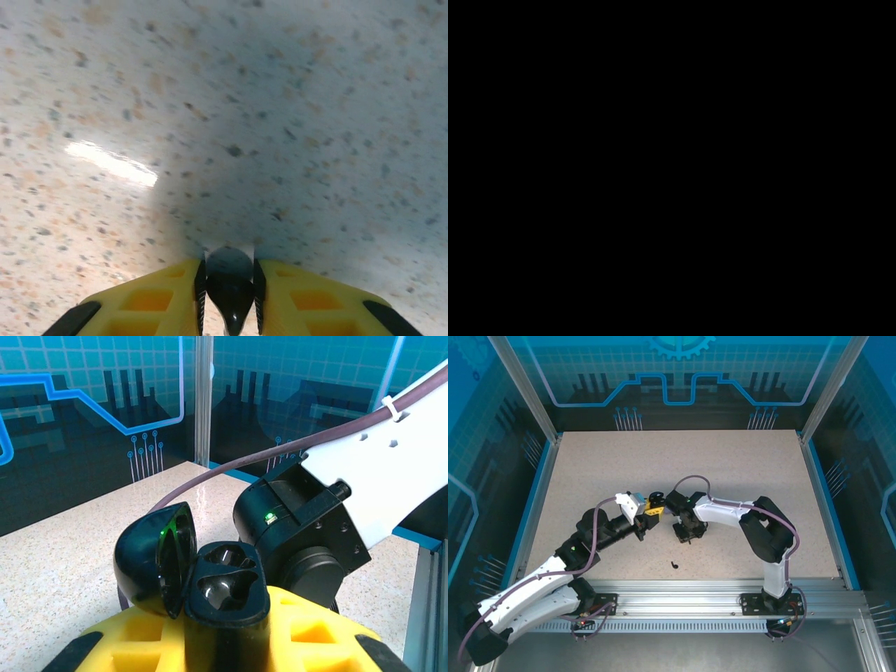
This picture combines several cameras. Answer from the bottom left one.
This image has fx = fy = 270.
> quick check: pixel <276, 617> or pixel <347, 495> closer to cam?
pixel <276, 617>
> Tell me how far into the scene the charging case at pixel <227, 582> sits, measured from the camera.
74 mm
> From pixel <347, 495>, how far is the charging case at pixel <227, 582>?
102 mm
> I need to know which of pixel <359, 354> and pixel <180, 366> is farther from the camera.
pixel <180, 366>
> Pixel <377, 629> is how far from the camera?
411 mm
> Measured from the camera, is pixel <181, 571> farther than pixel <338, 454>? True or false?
false
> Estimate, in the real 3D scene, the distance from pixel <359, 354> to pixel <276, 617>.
699 mm
